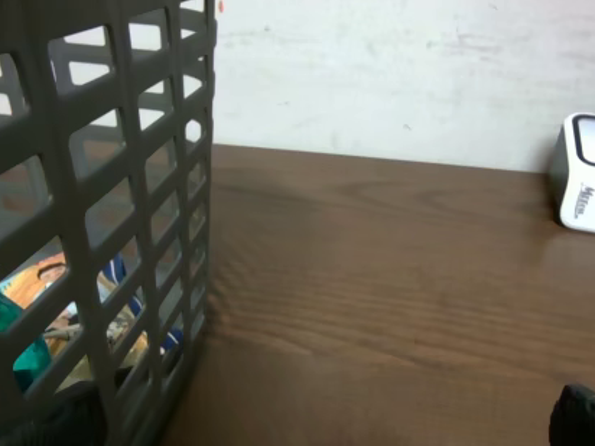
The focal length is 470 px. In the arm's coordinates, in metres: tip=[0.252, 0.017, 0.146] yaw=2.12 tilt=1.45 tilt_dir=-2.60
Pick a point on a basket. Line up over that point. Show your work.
Basket: at (38, 85)
Where the gripper would land: below the image
Error right in the image ≈ -0.065 m
Error up in the image ≈ 0.042 m
Image right, in the arm's axes = (cos(yaw), sin(yaw)) = (cos(2.12), sin(2.12)) = (-0.522, 0.853)
Image up, in the arm's axes = (-sin(yaw), cos(yaw)) = (-0.853, -0.522)
Move = error right × image right + error up × image up = -0.065 × (-0.522, 0.853) + 0.042 × (-0.853, -0.522) = (-0.002, -0.077) m
New position = tip + move = (0.252, 0.017) + (-0.002, -0.077) = (0.250, -0.060) m
Distance to move = √((-0.002)² + (-0.077)²) = 0.077 m
Lined up already (within 0.02 m)? 0.077 ≥ 0.02, so no
